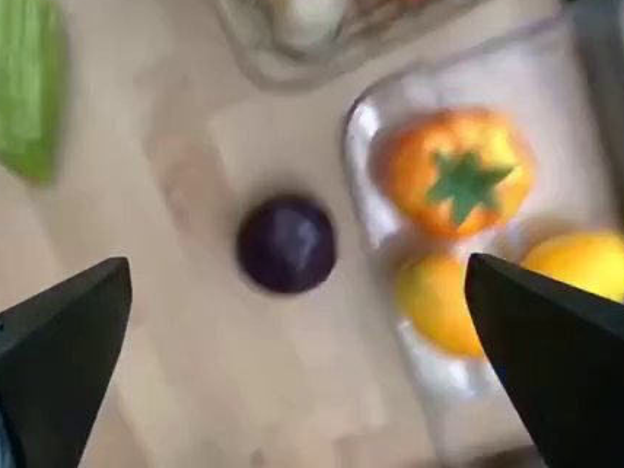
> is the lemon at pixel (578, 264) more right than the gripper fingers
Yes.
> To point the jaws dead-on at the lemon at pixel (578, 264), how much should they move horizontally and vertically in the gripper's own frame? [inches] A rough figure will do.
Right 7 inches, down 3 inches.
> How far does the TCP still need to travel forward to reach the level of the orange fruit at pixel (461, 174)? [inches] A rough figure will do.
Approx. 6 inches.
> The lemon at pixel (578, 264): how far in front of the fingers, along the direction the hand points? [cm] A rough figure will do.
Approx. 16 centimetres.
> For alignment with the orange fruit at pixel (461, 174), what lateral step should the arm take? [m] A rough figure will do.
Right 0.11 metres.
